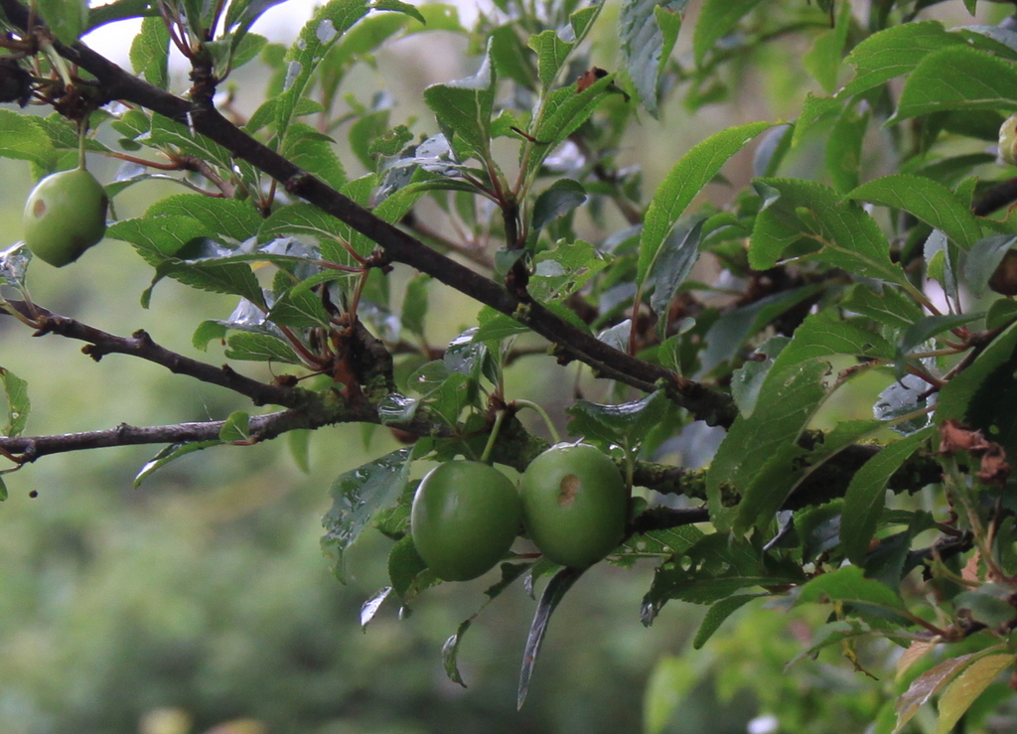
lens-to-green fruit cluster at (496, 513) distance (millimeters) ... 310
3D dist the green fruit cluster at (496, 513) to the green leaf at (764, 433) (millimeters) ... 66
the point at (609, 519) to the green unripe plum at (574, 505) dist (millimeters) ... 10
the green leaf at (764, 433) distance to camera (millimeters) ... 309
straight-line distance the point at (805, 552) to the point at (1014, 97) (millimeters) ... 119
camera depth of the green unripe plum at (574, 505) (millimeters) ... 308
